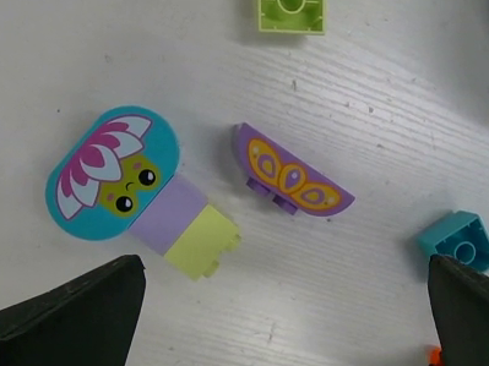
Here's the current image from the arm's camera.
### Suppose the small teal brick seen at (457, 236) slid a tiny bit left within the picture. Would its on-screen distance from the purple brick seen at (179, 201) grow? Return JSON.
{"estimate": "no"}

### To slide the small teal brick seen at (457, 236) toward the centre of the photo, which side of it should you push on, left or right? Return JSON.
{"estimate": "right"}

